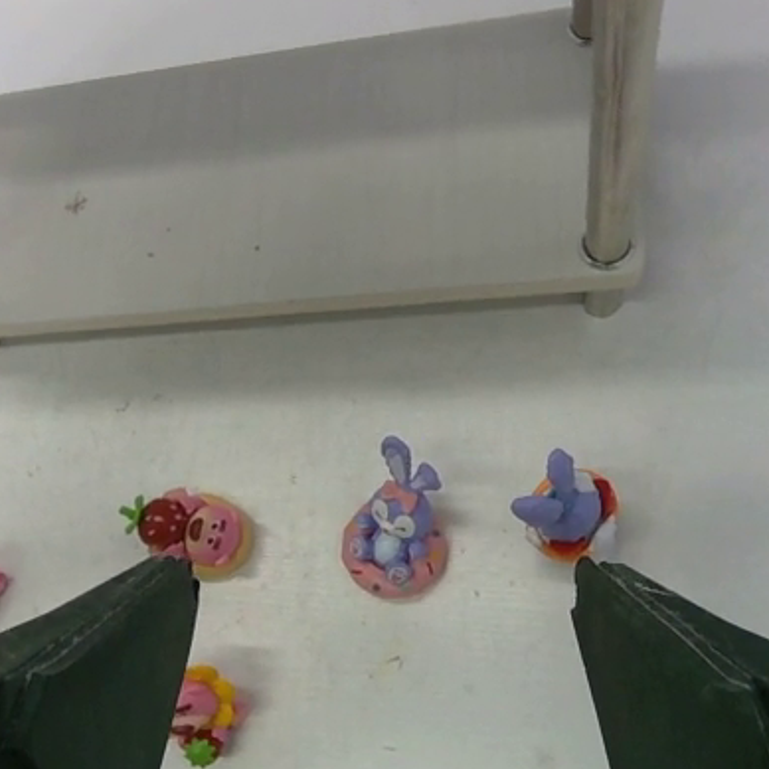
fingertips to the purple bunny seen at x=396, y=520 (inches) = 11.4
